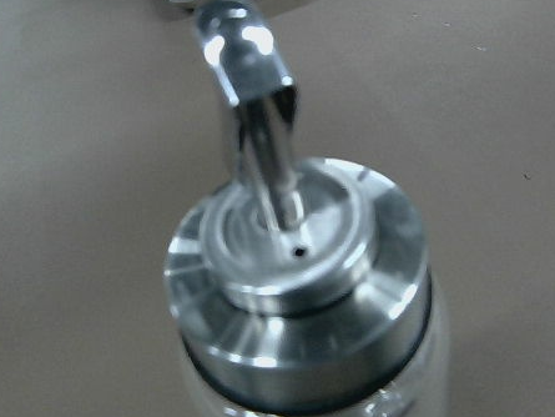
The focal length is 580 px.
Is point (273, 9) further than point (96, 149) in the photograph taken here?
Yes

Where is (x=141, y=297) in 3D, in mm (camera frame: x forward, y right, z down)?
(321, -74, 49)

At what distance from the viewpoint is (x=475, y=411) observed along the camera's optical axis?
24.5 cm

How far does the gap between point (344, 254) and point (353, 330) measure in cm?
1.3

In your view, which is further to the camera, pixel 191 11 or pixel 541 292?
pixel 191 11

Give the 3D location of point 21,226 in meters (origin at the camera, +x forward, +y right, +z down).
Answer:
(0.379, -0.164, 0.011)

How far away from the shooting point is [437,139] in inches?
14.18

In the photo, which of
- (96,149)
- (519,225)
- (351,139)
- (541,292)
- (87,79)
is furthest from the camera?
(87,79)

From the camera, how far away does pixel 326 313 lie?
0.324 feet

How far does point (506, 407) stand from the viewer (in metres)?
0.243

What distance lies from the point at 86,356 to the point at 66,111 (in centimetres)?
23.1

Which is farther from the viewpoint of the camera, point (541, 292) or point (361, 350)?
point (541, 292)

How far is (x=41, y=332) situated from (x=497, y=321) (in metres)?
0.235

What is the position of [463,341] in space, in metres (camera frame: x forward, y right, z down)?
(0.266, 0.086, 0.062)

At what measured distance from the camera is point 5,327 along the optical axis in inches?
12.80

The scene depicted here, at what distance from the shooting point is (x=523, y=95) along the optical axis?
1.224ft

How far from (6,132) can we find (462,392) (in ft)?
1.254

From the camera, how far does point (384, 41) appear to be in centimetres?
44.5

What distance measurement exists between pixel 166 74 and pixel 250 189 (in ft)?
1.302

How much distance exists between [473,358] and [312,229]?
0.618 feet

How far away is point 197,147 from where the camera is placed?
40.0 cm

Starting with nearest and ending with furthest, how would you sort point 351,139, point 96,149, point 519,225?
point 519,225 → point 351,139 → point 96,149

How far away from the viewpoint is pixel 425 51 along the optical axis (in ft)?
1.398
